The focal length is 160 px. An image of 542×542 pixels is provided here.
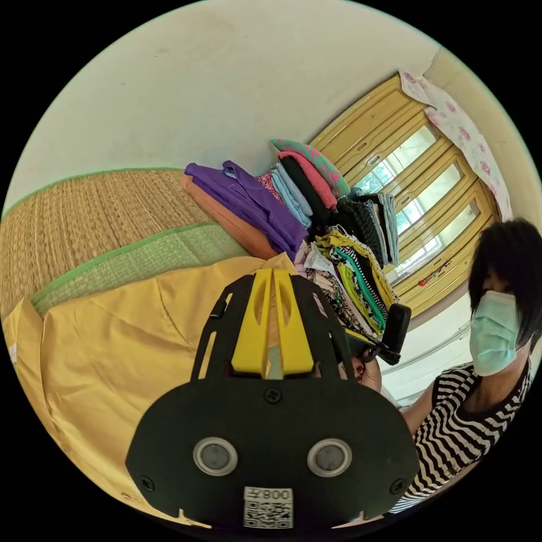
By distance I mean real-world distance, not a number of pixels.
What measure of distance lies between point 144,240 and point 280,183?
0.767 m

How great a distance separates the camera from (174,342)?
0.709 ft

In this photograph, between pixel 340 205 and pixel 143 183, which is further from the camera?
pixel 340 205

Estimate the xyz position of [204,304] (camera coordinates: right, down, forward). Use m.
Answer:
(-0.136, 0.058, 0.297)

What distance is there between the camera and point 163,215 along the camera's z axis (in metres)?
0.340

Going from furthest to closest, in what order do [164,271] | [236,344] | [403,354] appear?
1. [403,354]
2. [164,271]
3. [236,344]

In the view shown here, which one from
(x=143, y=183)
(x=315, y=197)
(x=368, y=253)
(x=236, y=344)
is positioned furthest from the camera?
(x=315, y=197)

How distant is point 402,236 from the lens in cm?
107.9

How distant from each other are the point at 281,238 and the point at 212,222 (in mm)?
223

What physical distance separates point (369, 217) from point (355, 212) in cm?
9.2

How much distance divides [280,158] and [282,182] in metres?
0.155

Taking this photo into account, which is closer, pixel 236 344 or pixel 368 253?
pixel 236 344

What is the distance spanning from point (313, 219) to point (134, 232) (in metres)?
0.867

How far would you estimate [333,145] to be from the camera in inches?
38.07

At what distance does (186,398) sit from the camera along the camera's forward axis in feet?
0.140

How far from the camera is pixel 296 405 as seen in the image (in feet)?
0.142

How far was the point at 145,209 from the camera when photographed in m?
0.306

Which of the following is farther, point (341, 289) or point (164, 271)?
point (341, 289)

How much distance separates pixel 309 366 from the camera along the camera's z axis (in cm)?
6.2

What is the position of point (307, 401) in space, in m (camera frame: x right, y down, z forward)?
(0.012, 0.044, 0.044)

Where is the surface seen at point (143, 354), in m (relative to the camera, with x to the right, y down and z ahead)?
(-0.193, 0.118, 0.170)

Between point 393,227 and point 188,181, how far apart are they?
42.29 inches

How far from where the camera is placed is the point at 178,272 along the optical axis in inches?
11.31
